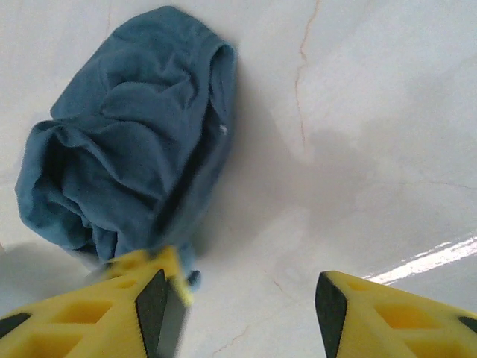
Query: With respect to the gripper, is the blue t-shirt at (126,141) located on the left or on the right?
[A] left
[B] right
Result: [A] left
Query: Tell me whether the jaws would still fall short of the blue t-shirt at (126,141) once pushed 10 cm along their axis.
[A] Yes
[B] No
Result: [A] Yes
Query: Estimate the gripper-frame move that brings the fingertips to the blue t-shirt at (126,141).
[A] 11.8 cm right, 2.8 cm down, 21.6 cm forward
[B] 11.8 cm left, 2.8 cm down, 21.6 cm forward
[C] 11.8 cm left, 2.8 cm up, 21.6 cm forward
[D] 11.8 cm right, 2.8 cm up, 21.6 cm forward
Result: [B] 11.8 cm left, 2.8 cm down, 21.6 cm forward
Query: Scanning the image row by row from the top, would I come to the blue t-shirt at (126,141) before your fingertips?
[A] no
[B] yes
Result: [B] yes
